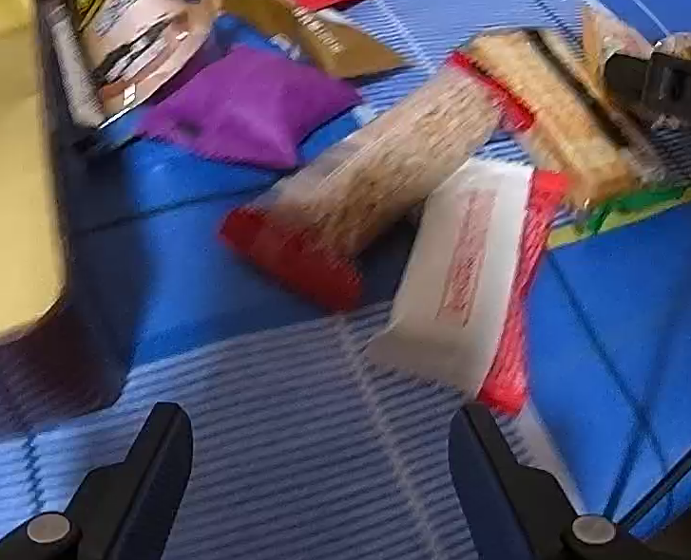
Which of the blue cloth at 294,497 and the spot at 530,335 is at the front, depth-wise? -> The blue cloth at 294,497.
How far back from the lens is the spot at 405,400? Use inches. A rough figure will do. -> 6 inches.
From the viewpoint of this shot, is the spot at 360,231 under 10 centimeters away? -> No.
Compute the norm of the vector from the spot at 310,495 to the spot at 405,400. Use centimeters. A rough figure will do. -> 4 centimeters.
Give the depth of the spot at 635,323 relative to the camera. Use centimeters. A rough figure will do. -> 18 centimeters.
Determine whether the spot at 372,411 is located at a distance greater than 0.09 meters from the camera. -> Yes.
